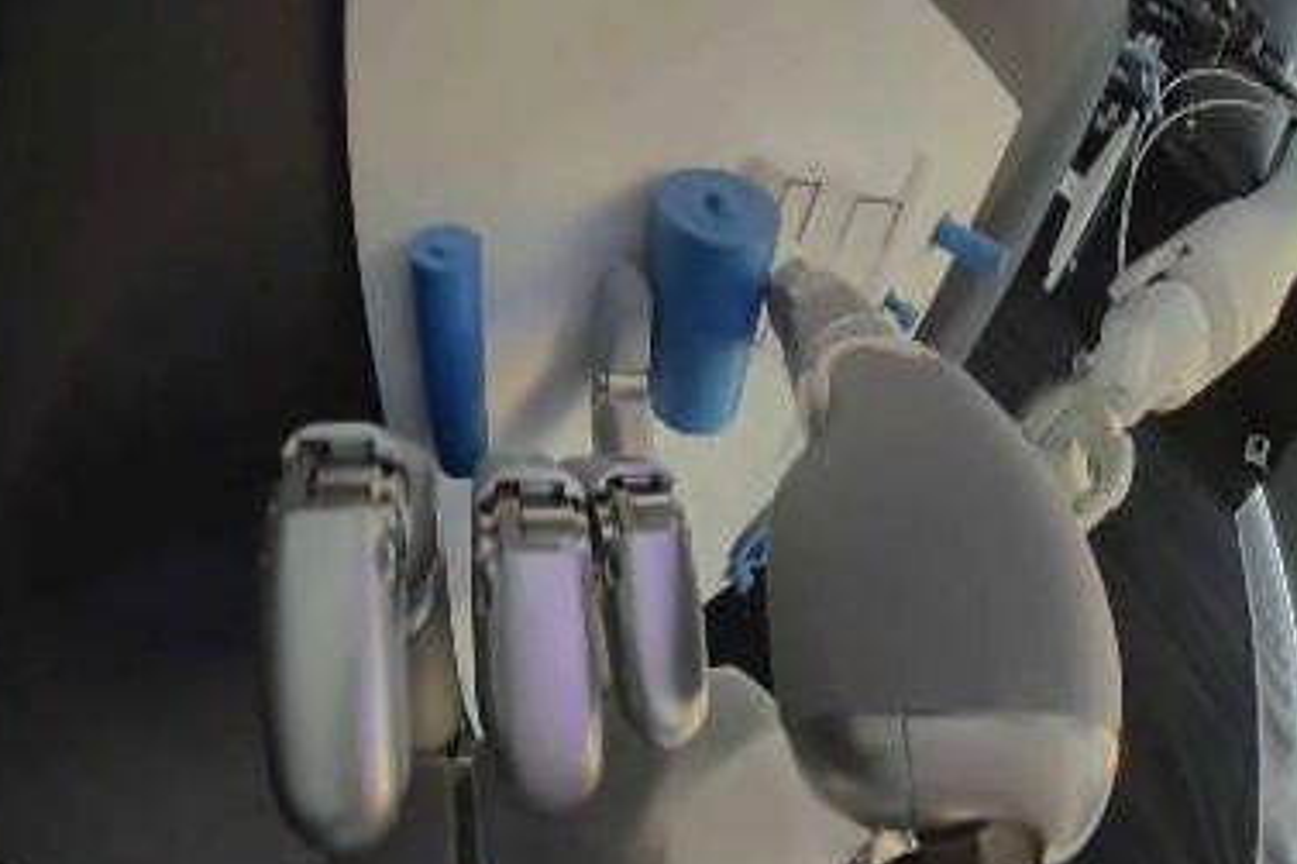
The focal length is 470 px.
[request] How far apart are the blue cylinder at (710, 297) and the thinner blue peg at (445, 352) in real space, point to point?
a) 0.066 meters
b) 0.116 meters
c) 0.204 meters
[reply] a
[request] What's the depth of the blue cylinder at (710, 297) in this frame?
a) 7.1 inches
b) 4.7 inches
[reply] b
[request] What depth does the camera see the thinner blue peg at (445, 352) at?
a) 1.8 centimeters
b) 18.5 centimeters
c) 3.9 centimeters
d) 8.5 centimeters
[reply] d
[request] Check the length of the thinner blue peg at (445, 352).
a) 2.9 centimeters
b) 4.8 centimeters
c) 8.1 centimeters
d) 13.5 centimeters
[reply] b
